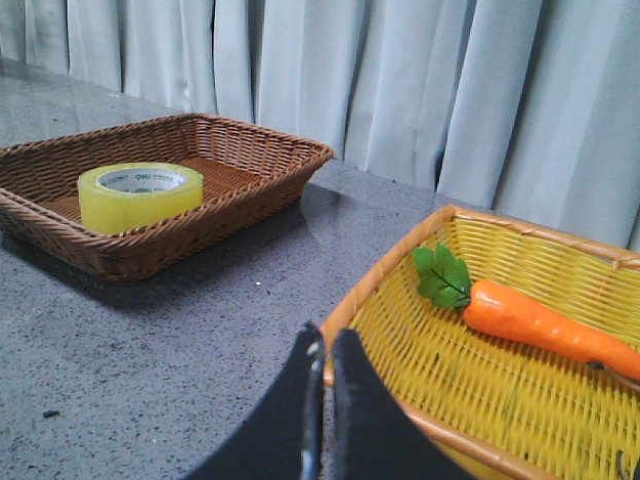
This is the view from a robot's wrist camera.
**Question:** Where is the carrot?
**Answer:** In the yellow basket

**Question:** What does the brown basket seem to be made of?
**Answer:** Woven wicker or rattan-like strands

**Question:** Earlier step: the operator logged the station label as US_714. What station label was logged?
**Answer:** The station label logged was US_714.

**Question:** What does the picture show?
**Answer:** Two baskets sit on a dark speckled surface in front of a pale curtain, one holding a roll of tape and the other a carrot, with a dark gripper at the bottom edge.

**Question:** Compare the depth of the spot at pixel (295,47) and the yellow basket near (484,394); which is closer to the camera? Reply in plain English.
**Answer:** The yellow basket near (484,394), it seems.

